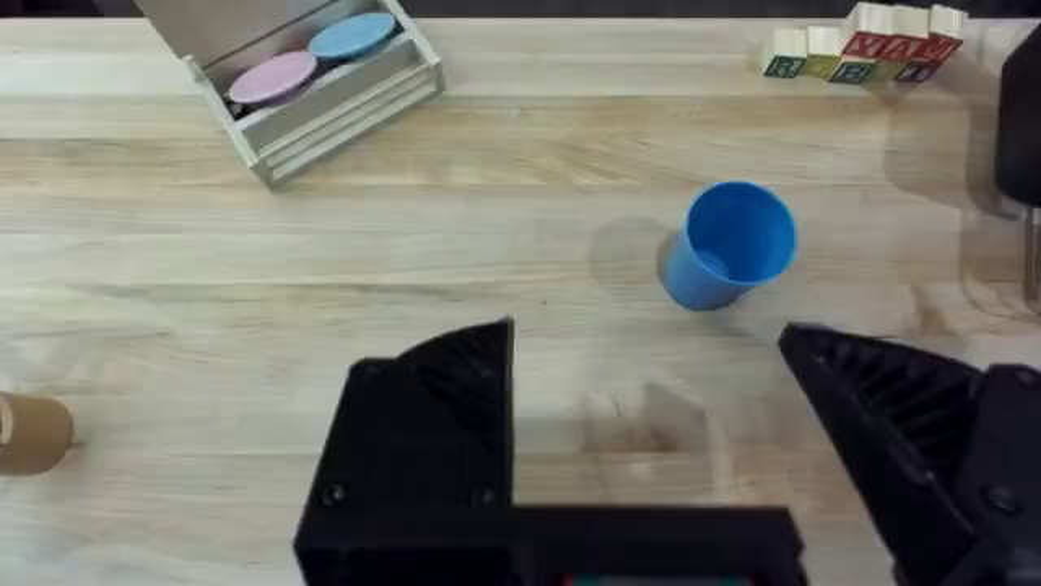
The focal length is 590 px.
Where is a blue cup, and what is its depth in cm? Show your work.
Location: (732, 253)
Opposite edges: (663, 277), (786, 207)
Apparent span = sqrt((786 - 663)^2 + (277 - 207)^2) = 142 px
True span: about 10.5 cm
Depth = focal length * true span / apparent span = 590 * 10.5 / 142 = 43.6 cm
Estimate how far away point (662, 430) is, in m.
0.462
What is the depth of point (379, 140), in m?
0.551
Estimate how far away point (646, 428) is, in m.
0.463
